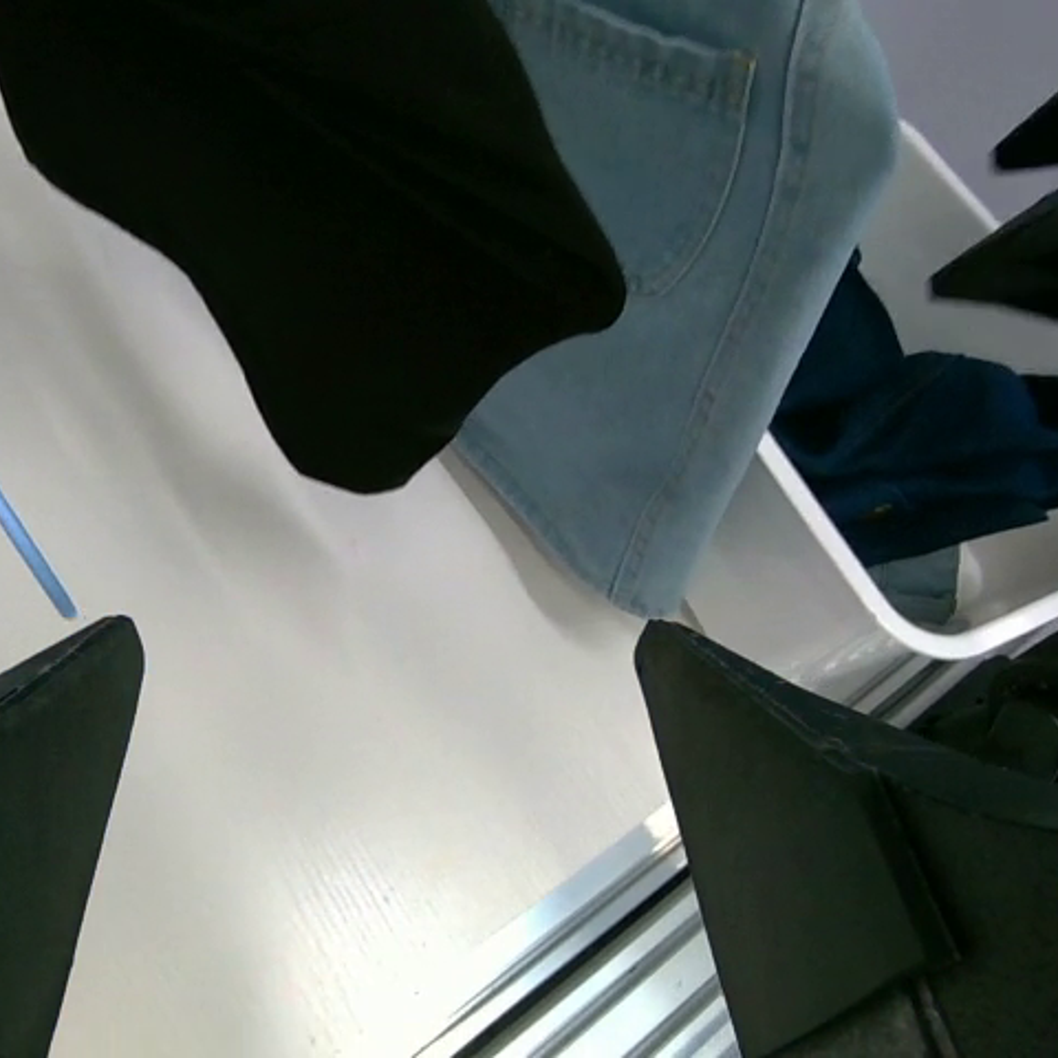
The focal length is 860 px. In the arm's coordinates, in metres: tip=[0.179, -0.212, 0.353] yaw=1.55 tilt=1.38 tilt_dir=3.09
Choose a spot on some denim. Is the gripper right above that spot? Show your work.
Denim: pixel (724, 131)
Going straight down, the gripper lands at: (265, 890)
Error right in the picture ≈ 0.119 m
Error up in the picture ≈ 0.217 m
Picture right, in the arm's axes = (cos(yaw), sin(yaw)) = (cos(1.55), sin(1.55)) = (0.021, 1.000)
Picture up, in the arm's axes = (-sin(yaw), cos(yaw)) = (-1.000, 0.021)
Move = error right · picture right + error up · picture up = 0.119 · (0.021, 1.000) + 0.217 · (-1.000, 0.021) = (-0.215, 0.124) m
Target = tip + move = (0.179, -0.212) + (-0.215, 0.124) = (-0.036, -0.088) m
Length of the move = √((-0.215)² + 0.124²) = 0.248 m
Lined up (within 0.02 m)? 0.248 ≥ 0.02, so no
